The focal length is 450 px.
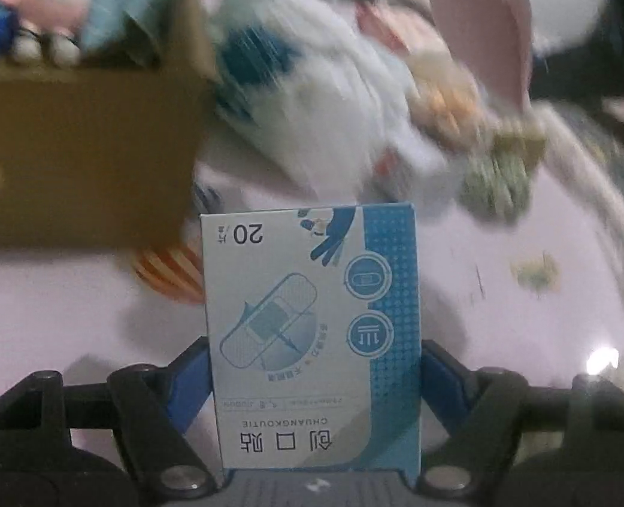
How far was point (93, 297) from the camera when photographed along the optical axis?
8.67 inches

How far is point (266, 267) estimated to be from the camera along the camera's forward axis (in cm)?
12.5

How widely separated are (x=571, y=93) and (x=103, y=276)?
1.023 ft

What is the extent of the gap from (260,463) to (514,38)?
21.9 cm

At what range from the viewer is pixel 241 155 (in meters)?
0.35

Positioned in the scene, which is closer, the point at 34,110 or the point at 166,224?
the point at 34,110

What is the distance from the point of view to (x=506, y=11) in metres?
0.18

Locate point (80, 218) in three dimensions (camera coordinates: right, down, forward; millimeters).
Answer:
(-124, -18, 219)

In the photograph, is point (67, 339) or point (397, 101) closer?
point (67, 339)

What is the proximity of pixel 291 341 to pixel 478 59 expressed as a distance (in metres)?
0.19

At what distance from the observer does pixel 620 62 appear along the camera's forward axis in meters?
0.20

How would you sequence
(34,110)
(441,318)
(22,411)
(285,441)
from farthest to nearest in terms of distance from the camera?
(441,318) > (34,110) > (285,441) > (22,411)

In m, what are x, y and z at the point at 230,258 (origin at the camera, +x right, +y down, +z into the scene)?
(-0.023, 0.002, 0.125)

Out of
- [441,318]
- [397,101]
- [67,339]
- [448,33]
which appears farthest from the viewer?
[397,101]

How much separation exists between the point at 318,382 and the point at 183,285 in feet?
0.47

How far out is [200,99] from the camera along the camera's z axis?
19.0cm

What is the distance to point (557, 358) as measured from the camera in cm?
30.4

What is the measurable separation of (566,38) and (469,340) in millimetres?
2925

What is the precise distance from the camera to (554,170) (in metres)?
0.48

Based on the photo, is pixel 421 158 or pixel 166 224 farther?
pixel 421 158

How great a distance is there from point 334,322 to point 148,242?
6.39 inches

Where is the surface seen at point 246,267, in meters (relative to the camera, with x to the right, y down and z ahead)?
(-0.018, 0.004, 0.125)

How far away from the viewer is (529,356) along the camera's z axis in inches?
11.75
